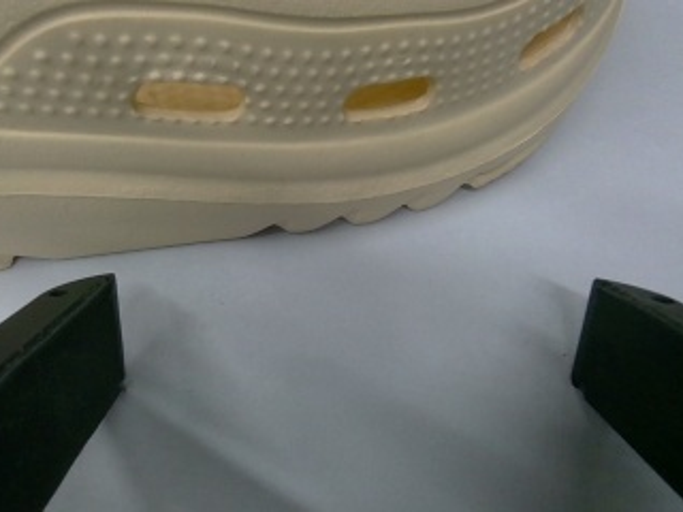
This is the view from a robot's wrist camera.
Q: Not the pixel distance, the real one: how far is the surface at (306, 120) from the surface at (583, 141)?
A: It comes to 4.2 inches.
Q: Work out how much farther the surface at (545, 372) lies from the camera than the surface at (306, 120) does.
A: Depth difference is 0.8 inches.
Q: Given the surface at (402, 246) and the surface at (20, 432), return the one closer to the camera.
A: Going with the surface at (20, 432).
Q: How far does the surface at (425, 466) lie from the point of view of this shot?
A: I'd say 4.4 inches.
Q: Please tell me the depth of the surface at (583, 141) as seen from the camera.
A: Roughly 6.3 inches from the viewpoint.
